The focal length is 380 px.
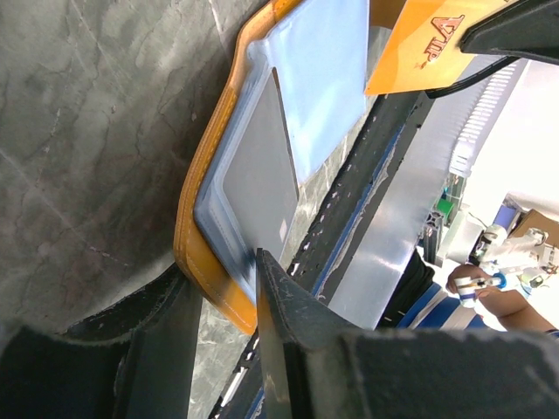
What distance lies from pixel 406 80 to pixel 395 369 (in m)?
0.206

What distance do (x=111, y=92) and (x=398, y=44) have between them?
145mm

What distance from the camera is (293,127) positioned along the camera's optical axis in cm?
17.4

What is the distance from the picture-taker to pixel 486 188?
2247mm

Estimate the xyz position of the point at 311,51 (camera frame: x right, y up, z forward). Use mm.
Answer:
(13, 66, 158)

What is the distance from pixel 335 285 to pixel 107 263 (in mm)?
271

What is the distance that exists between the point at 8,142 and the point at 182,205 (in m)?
0.045

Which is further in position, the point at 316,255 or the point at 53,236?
the point at 316,255

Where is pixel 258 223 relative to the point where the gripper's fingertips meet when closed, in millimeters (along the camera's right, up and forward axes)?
(12, 13, 5)

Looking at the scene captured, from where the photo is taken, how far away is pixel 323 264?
0.313 meters

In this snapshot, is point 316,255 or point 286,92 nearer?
point 286,92

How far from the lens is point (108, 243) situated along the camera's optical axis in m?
0.121

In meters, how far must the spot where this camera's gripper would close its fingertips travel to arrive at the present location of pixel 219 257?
0.026

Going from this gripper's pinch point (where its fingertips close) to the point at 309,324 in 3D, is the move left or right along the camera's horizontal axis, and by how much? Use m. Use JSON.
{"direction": "right", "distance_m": 0.026}

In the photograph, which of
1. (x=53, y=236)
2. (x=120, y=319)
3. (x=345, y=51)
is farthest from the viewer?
(x=345, y=51)

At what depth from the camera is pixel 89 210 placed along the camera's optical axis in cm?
11.0

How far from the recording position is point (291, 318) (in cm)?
8.0

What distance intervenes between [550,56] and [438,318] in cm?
100.9

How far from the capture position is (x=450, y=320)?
3.513ft

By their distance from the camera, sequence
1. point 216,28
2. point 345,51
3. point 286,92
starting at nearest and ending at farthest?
point 216,28, point 286,92, point 345,51

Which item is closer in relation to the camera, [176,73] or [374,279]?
[176,73]

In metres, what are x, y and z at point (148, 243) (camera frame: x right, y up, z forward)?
(-0.049, -0.013, 0.137)

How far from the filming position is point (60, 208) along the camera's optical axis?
10.2 cm

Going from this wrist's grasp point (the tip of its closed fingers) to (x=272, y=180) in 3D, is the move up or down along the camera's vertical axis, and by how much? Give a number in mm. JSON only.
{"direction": "up", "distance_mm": 31}

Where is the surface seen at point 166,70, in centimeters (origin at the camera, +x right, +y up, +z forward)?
(-3.5, 4.3, 11.4)

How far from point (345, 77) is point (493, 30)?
6.9cm

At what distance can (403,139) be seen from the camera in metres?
0.353
